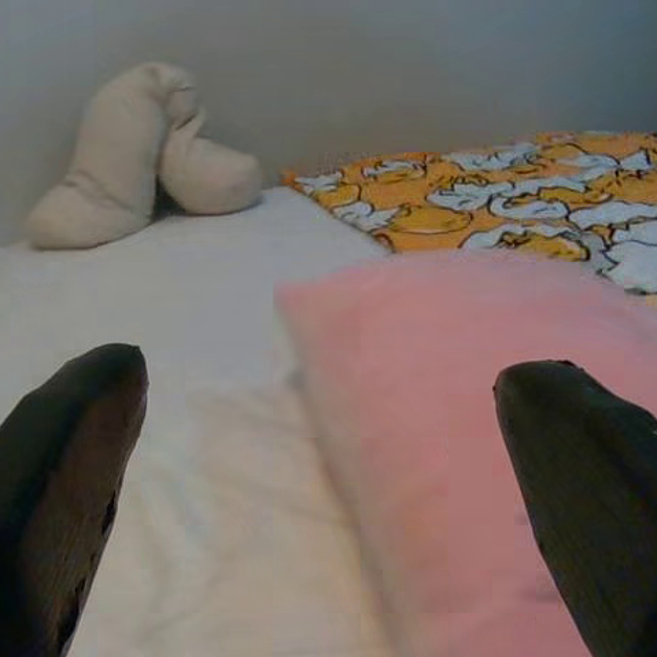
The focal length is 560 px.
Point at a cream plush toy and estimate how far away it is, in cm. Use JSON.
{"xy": [143, 121], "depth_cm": 103.7}
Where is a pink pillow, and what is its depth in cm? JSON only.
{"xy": [405, 338], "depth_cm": 32.0}
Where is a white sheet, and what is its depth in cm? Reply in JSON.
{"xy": [232, 560], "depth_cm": 35.4}
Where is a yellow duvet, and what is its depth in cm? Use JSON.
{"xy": [616, 203], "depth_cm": 82.5}
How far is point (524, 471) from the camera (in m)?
0.09
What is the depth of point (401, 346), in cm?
31.5
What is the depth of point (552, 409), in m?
0.09
